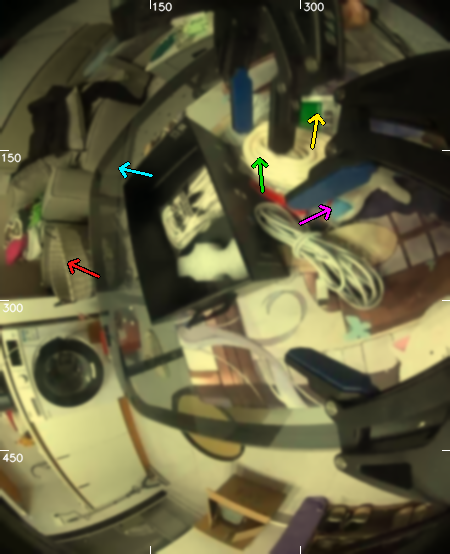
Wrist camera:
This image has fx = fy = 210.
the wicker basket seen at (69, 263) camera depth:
31.5 inches
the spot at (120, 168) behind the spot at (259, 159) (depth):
9.9 inches
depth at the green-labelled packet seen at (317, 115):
5.9 inches
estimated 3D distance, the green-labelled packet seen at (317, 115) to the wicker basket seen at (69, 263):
42.4 inches
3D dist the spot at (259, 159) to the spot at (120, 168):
16.3 inches
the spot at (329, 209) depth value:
5.2 inches
